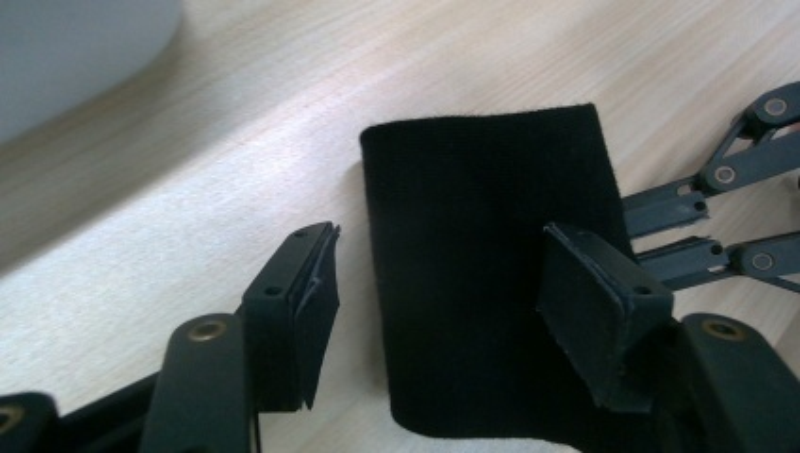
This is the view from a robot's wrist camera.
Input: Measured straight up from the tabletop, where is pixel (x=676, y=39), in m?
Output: It's 0.000 metres up.
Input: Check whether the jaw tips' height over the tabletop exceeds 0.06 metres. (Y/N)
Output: N
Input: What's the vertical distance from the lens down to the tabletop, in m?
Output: The camera is at 0.127 metres.
